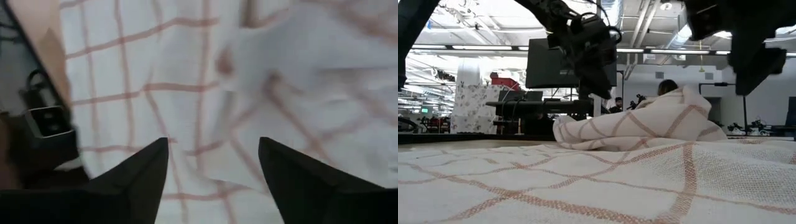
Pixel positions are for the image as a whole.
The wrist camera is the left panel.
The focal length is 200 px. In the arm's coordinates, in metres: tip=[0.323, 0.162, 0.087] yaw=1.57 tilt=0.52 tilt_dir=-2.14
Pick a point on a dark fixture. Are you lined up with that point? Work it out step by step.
Dark fixture: at (47, 121)
Where the gripper would land: (251, 124)
Gap right in the image ≈ -0.264 m
Gap up in the image ≈ -0.009 m
Image right, in the arm's axes = (cos(yaw), sin(yaw)) = (cos(1.57), sin(1.57)) = (0.001, 1.000)
Image up, in the arm's axes = (-sin(yaw), cos(yaw)) = (-1.000, 0.001)
Move = gap right × image right + gap up × image up = -0.264 × (0.001, 1.000) + (-0.009) × (-1.000, 0.001) = (0.009, -0.264) m
Target = tip + move = (0.323, 0.162) + (0.009, -0.264) = (0.332, -0.102) m
Distance to move = √(0.009² + (-0.264)²) = 0.264 m
Lined up (within 0.02 m)? 0.264 ≥ 0.02, so no
